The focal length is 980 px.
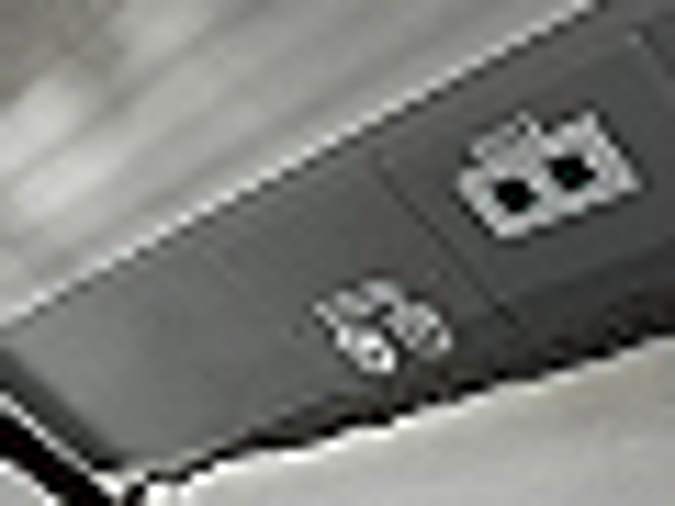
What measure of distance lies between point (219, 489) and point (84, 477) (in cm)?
32.9

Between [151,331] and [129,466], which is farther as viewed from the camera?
[129,466]

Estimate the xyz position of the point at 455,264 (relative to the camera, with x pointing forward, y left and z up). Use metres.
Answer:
(0.404, -0.049, -0.005)

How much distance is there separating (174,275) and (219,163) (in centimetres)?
6.5

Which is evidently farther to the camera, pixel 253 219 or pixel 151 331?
pixel 151 331

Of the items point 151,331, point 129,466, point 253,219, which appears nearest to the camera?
point 253,219

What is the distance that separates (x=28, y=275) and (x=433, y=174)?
37.7 cm

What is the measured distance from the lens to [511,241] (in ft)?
1.236

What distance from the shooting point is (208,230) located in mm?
495

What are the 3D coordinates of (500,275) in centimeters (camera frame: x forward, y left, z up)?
(39.3, -6.6, -0.9)

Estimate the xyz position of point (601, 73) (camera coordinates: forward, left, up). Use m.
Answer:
(0.307, -0.084, 0.058)

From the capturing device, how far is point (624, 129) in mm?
316

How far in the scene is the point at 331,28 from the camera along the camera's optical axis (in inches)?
16.29

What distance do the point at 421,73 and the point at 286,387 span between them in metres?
0.211

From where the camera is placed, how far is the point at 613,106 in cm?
31.3

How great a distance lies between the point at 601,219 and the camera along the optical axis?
346 millimetres

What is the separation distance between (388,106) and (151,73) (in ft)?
0.414

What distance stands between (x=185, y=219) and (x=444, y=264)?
191mm

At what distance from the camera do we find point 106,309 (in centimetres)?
59.2

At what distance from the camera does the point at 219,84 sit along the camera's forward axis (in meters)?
0.471

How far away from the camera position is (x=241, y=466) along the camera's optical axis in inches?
16.04

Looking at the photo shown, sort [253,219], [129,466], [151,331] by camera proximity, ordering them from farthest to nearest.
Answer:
[129,466] → [151,331] → [253,219]
